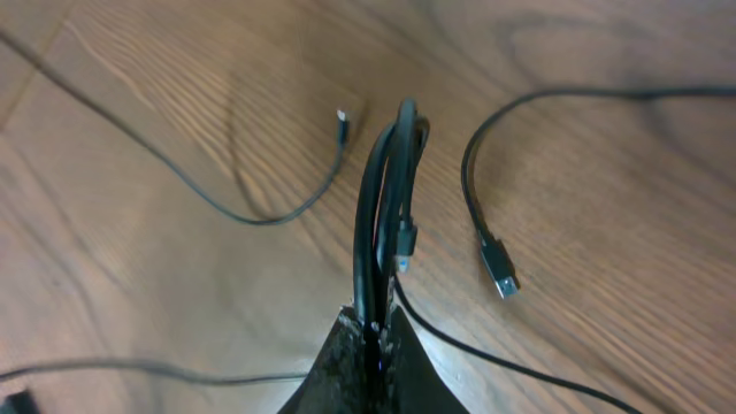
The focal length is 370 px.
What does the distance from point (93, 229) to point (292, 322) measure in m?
0.314

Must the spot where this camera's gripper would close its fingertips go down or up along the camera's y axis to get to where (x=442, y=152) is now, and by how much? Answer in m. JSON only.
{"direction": "up", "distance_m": 0.079}

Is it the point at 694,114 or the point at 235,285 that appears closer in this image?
the point at 694,114

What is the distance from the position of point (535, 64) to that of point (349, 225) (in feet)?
0.667

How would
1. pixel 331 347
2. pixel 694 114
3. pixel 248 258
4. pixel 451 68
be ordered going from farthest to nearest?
1. pixel 248 258
2. pixel 451 68
3. pixel 694 114
4. pixel 331 347

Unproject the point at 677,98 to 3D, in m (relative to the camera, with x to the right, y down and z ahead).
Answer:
(0.218, -0.074, 0.257)

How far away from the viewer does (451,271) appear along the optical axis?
29.8cm

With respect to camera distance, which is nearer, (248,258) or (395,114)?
(395,114)

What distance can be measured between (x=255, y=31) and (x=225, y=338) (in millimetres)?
330

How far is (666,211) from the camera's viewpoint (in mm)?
250

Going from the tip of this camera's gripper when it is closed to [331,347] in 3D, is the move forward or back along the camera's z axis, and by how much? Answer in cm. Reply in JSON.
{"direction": "back", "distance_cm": 2.3}

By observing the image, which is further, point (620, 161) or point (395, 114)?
point (395, 114)

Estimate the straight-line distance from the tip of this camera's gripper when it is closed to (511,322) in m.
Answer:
0.218

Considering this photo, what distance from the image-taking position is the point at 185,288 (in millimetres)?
398

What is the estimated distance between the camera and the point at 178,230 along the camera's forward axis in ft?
1.357

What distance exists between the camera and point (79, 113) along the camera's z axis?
0.518m

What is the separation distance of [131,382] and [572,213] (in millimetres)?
472

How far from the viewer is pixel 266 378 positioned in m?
0.346

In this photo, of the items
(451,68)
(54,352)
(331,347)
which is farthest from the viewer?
(54,352)

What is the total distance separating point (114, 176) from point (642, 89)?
0.557 m

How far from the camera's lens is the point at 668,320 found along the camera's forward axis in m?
0.241

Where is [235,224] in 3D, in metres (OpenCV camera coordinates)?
(-0.134, 0.020, 0.385)

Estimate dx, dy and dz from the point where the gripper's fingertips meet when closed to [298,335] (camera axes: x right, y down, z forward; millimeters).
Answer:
(-60, 84, 245)

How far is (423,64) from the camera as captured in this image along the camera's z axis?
33.3cm

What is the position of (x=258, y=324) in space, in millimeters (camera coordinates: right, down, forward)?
(-102, 115, 358)

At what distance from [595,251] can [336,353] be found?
0.257 metres

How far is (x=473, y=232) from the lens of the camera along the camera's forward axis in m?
0.296
